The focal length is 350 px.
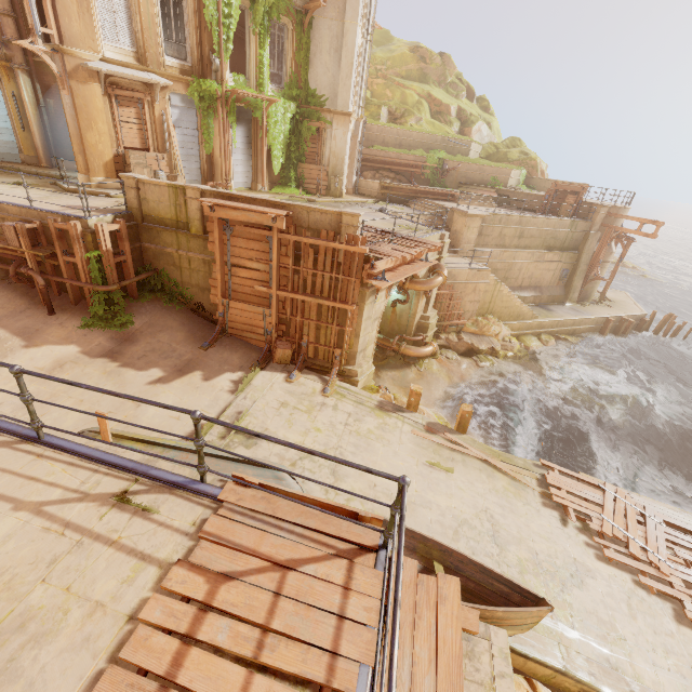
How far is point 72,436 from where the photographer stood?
407 centimetres

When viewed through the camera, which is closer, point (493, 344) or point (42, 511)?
point (42, 511)

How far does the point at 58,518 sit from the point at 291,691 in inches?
102

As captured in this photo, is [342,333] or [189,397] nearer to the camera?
[189,397]

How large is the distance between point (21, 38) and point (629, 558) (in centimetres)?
3041

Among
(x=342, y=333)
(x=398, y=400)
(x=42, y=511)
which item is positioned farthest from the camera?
(x=398, y=400)

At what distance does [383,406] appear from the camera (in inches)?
465

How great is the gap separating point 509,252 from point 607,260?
9456mm

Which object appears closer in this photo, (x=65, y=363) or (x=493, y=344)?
(x=65, y=363)

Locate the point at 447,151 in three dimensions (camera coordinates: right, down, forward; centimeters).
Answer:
(798, -1532, 2731)

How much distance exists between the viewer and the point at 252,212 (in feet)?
33.7

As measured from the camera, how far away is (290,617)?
2729 millimetres

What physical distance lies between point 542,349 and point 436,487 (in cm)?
1721

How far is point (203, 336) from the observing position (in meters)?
12.2

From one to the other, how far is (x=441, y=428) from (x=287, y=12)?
20.8 metres

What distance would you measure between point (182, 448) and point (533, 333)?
2260 centimetres

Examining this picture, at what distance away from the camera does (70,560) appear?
2.94 metres

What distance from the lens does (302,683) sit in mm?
2441

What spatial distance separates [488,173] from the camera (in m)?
26.6

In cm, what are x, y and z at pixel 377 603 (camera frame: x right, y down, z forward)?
(27, 215, 289)

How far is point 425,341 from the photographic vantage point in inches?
712

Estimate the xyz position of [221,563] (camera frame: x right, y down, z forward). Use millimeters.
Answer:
(-1087, 1896, 3012)

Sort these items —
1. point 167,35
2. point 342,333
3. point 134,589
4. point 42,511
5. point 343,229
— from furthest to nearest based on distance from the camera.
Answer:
1. point 167,35
2. point 342,333
3. point 343,229
4. point 42,511
5. point 134,589
